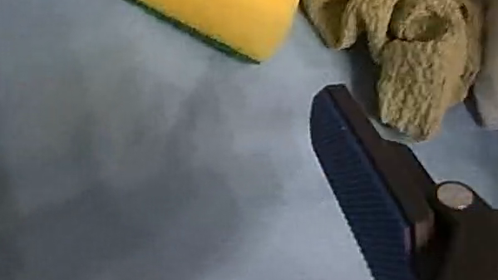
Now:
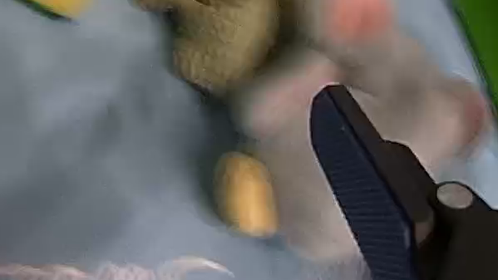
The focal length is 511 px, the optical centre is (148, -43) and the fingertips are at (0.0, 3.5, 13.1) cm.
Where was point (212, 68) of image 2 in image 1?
[415, 108]
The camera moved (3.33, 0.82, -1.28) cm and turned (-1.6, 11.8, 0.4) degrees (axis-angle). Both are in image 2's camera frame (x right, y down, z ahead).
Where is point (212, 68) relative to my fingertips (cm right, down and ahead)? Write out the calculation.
Same point in image 1: (415, 108)
Lens distortion: too large to triangulate
Estimated depth ≈ 18.9 cm
Right of the camera = (x - centre x) * depth / focal length = (212 - 148) * 18.9 / 511 = 2.4 cm
Down from the camera = (y - centre y) * depth / focal length = (68 - (-43)) * 18.9 / 511 = 4.1 cm
From the fingertips = (right, down, depth) - fingertips = (2.4, 4.1, 18.9) - (0.0, 3.5, 13.1) = (2.4, 0.6, 5.8) cm
If I closed now, would that point be between the fingertips? no
